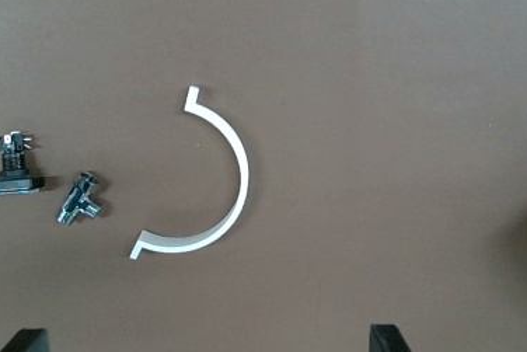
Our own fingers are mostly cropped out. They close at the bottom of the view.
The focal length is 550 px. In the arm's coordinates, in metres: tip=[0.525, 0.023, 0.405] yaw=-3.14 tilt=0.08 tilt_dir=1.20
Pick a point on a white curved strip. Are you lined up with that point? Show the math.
White curved strip: at (150, 240)
Spot straight below the gripper: (248, 130)
Offset right in the image ≈ -0.106 m
Offset up in the image ≈ -0.116 m
Image right, in the arm's axes = (cos(yaw), sin(yaw)) = (cos(-3.14), sin(-3.14)) = (-1.000, -0.002)
Image up, in the arm's axes = (-sin(yaw), cos(yaw)) = (0.002, -1.000)
Move = offset right · image right + offset up · image up = -0.106 · (-1.000, -0.002) + (-0.116) · (0.002, -1.000) = (0.106, 0.116) m
Target = tip + move = (0.525, 0.023) + (0.106, 0.116) = (0.631, 0.139) m
Length of the move = √(0.106² + 0.116²) = 0.157 m
Lined up (within 0.02 m)? 0.157 ≥ 0.02, so no
